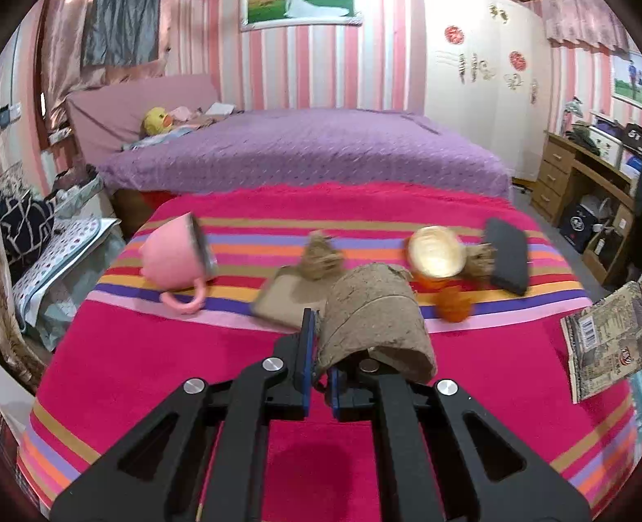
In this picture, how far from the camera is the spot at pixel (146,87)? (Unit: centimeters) 125.1 centimeters
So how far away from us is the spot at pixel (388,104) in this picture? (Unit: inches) 92.0 inches
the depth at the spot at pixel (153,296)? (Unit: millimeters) 240 millimeters
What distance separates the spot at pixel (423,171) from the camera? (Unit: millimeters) 882 millimeters
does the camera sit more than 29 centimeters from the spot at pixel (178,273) no
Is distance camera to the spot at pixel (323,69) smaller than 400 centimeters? yes
